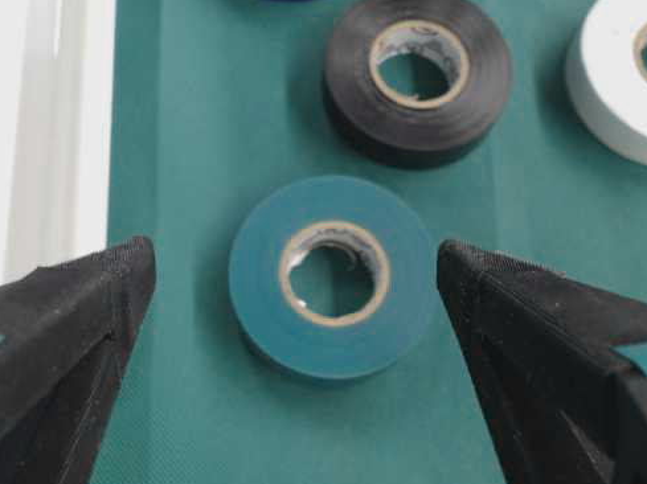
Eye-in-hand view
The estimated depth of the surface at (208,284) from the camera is 29.6 centimetres.
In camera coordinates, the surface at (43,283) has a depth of 12.9 centimetres.
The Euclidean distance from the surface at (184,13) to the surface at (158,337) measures 13.1 centimetres.
